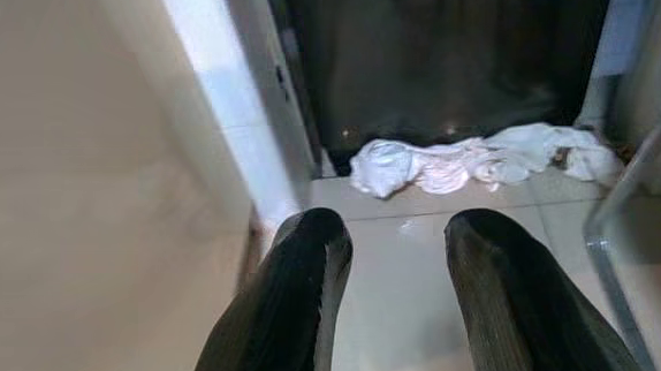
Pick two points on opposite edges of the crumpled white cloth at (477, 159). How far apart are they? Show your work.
Actual size ≈ 54.6 cm
Edge pixels: (352, 169), (611, 150)
Apparent size = √((611 − 352)² + (169 − 150)²) = 260 px
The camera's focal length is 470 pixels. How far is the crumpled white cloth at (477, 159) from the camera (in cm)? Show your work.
Depth = focal length × actual size ÷ apparent size = 470 × 54.6 ÷ 260 = 98.7 cm
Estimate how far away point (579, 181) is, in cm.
94.2
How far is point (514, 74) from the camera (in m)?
1.003
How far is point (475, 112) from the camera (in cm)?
107.6
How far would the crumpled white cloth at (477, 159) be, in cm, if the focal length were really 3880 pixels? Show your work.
Depth = focal length × actual size ÷ apparent size = 3880 × 54.6 ÷ 260 = 814.8 cm
